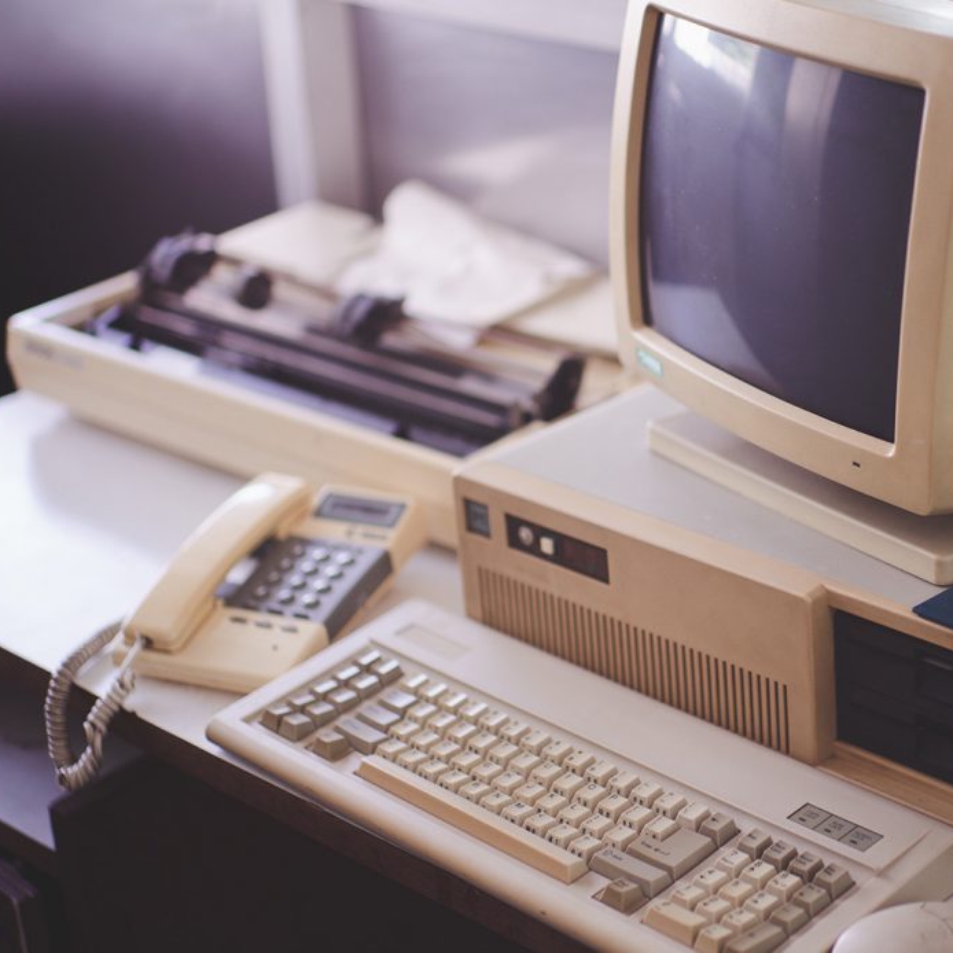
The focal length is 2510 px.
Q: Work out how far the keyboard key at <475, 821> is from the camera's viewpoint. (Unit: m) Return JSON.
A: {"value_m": 1.43}
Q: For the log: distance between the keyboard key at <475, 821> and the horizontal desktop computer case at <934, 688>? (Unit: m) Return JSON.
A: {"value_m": 0.27}
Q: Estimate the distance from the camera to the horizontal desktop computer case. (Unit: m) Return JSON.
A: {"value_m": 1.43}
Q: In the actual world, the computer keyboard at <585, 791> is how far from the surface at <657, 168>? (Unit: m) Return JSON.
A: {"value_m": 0.39}
